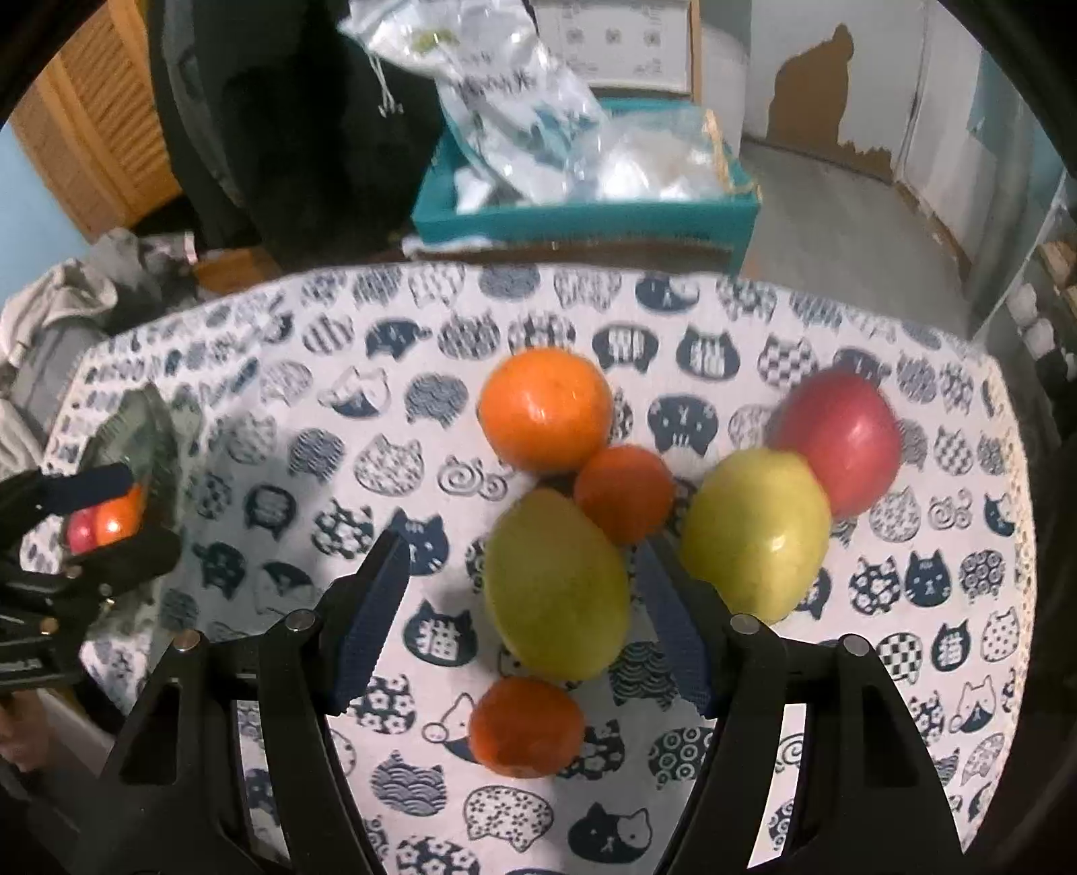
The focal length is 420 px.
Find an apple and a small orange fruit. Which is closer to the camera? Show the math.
Apple: pixel (835, 417), depth ≈ 14.5 cm
Small orange fruit: pixel (547, 402), depth ≈ 18.0 cm
Depths: 14.5 < 18.0
Closer to the camera: apple
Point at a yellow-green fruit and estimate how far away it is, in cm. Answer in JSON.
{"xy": [555, 581], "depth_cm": 13.9}
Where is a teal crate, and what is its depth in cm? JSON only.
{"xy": [723, 223], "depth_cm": 33.1}
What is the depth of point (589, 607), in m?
0.137
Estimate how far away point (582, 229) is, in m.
0.359
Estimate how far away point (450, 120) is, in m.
0.351
